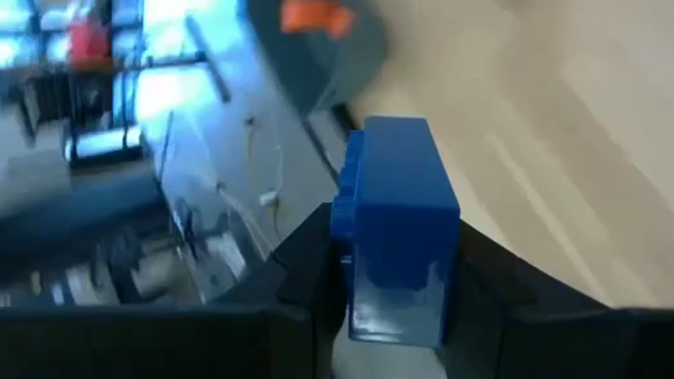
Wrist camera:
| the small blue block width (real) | 2 centimetres |
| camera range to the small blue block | 7 centimetres |
